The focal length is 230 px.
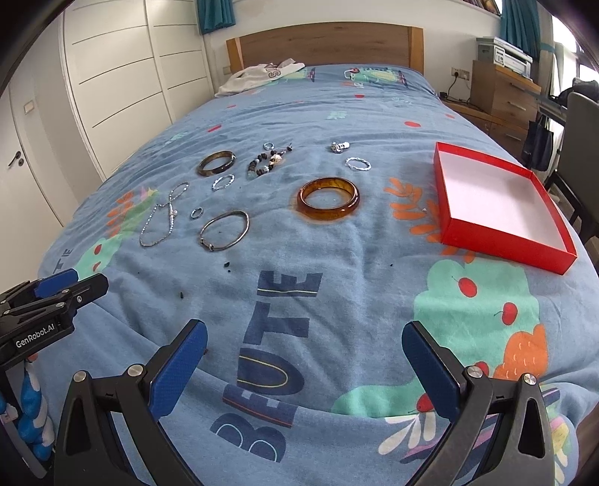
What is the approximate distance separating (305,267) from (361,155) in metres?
0.24

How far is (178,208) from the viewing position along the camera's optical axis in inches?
12.68

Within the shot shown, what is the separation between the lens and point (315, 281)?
0.679 ft

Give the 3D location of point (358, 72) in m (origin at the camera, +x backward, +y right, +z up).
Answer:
(-1.045, 0.326, 1.103)

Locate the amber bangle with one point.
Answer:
(328,200)

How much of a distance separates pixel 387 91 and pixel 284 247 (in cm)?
106.2

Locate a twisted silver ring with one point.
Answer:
(358,163)

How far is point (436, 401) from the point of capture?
63mm

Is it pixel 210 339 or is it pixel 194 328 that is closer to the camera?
pixel 194 328

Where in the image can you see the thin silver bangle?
(225, 232)

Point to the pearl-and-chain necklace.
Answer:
[162,221]

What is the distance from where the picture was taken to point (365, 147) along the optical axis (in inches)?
14.54

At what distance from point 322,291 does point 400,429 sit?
0.14m

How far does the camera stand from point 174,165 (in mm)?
423

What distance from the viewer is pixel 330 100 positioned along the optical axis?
0.67 metres

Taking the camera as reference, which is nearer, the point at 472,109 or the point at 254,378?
the point at 254,378

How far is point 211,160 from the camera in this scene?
0.41 m

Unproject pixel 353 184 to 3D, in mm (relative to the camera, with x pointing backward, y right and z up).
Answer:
(-274, 61, 89)

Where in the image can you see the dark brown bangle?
(217, 163)

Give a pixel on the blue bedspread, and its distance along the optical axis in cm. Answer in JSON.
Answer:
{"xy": [300, 262], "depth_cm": 22.2}

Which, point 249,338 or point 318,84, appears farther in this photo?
point 318,84

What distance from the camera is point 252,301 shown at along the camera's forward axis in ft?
0.68

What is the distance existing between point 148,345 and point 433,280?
28.4 cm
